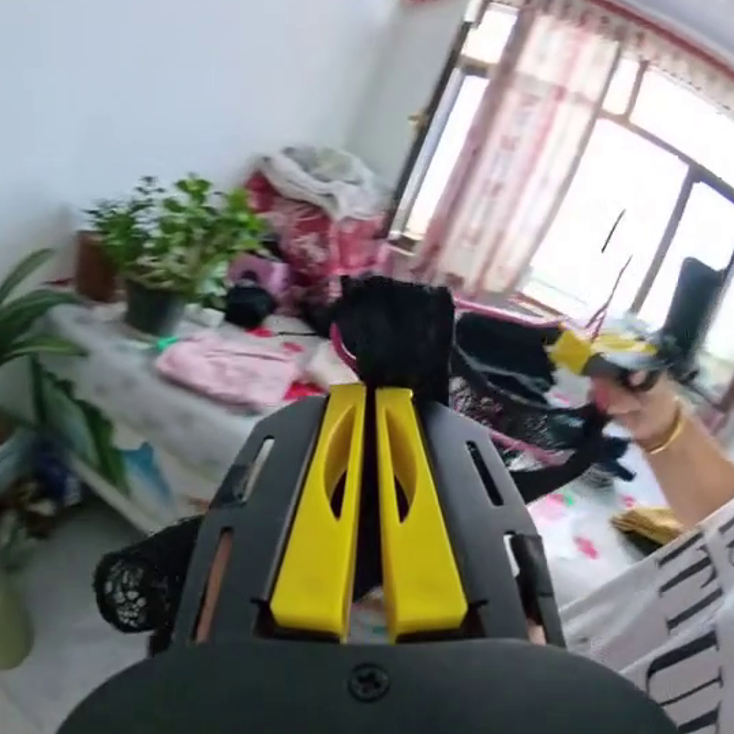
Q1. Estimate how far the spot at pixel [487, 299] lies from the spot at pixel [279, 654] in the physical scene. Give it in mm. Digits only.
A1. 2674

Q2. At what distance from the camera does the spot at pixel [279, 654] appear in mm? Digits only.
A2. 48

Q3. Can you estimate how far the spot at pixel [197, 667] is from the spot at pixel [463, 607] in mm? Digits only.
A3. 47

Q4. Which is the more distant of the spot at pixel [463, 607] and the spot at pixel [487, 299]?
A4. spot at pixel [487, 299]

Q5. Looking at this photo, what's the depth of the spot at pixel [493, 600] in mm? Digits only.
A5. 61

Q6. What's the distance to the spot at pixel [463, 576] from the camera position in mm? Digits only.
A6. 66

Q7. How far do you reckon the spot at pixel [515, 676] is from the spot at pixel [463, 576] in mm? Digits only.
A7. 23

